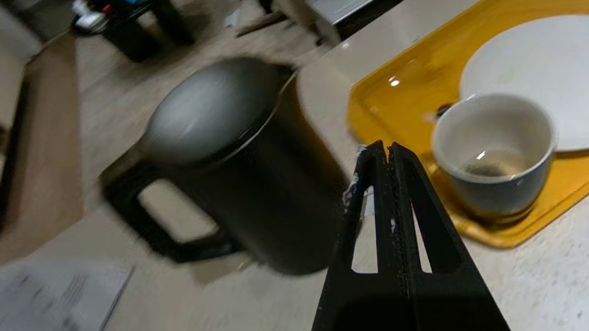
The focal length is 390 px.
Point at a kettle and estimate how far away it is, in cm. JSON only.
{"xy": [229, 143], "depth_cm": 27.0}
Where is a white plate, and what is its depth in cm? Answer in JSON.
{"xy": [582, 62], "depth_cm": 42.7}
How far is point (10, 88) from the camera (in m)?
2.817
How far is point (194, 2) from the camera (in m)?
2.922
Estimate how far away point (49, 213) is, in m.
2.003
